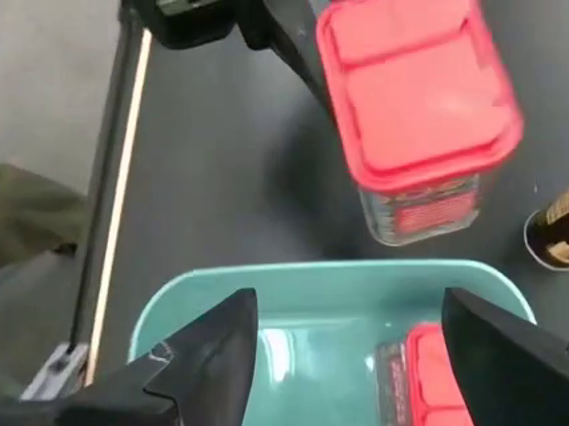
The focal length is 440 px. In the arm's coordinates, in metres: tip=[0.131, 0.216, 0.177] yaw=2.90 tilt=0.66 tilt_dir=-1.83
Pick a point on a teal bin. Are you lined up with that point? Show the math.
Teal bin: at (340, 306)
Spot straight below the gripper: (331, 348)
Offset right in the picture ≈ 0.005 m
Offset up in the picture ≈ 0.027 m
Picture right, in the arm's axes = (cos(yaw), sin(yaw)) = (cos(2.90), sin(2.90)) = (-0.971, 0.239)
Picture up, in the arm's axes = (-sin(yaw), cos(yaw)) = (-0.239, -0.971)
Move = offset right * picture right + offset up * picture up = 0.005 * (-0.971, 0.239) + 0.027 * (-0.239, -0.971) = (-0.011, -0.025) m
Target = tip + move = (0.131, 0.216) + (-0.011, -0.025) = (0.120, 0.191) m
Distance to move = sqrt((-0.011)^2 + (-0.025)^2) = 0.027 m
Lined up (within 0.02 m)? 0.027 >= 0.02, so no
